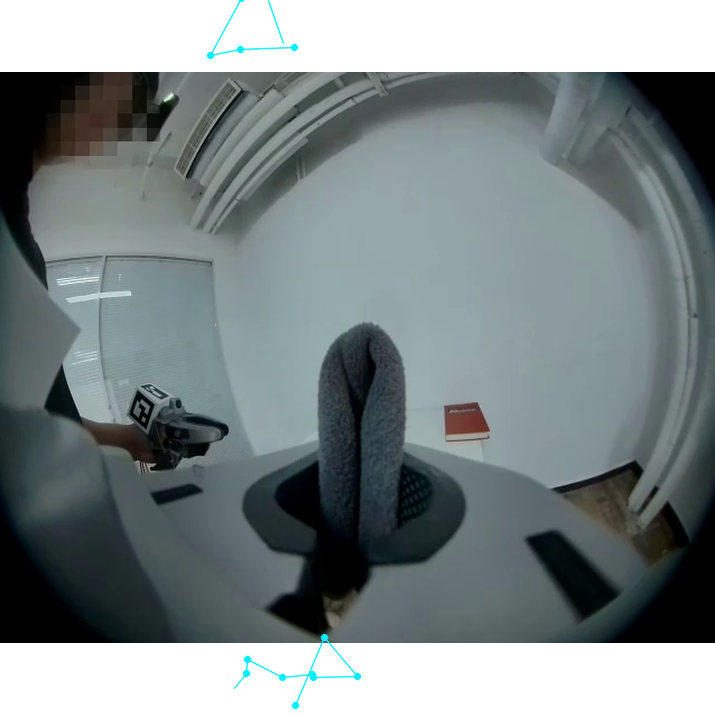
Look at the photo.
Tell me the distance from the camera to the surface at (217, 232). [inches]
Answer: 50.8 inches from the camera.
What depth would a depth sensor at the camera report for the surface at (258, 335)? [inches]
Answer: 57.1 inches, roughly.
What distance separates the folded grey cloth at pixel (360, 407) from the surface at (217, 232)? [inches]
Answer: About 95.5 inches apart.
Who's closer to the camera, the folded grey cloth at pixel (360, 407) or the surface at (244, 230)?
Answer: The folded grey cloth at pixel (360, 407), I think.
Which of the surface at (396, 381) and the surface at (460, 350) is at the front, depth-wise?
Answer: The surface at (396, 381) is closer to the camera.
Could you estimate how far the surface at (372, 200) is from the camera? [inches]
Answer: Roughly 31.1 inches.
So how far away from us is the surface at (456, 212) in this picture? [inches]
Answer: 24.2 inches or so.
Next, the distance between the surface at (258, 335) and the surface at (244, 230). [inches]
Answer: Estimated: 49.7 inches.
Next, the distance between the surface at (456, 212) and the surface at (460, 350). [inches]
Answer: ~27.7 inches
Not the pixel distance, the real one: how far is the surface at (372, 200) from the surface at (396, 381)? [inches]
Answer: Looks like 47.1 inches.
